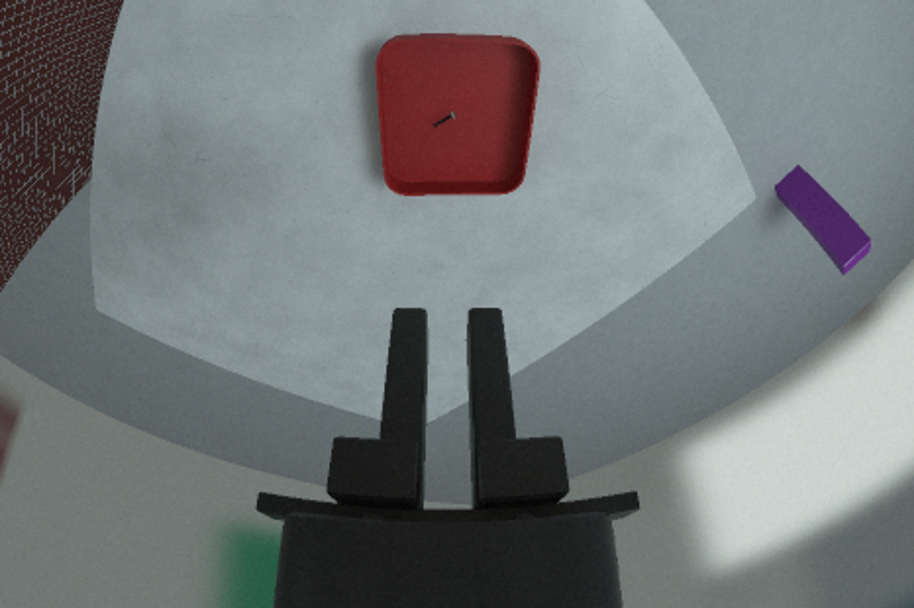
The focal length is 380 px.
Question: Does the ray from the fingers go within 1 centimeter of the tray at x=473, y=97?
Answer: No

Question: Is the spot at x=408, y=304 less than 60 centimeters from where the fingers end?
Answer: Yes

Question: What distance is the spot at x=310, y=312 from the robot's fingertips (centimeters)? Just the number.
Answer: 37.7

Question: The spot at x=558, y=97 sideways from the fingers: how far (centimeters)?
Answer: 9.4 right

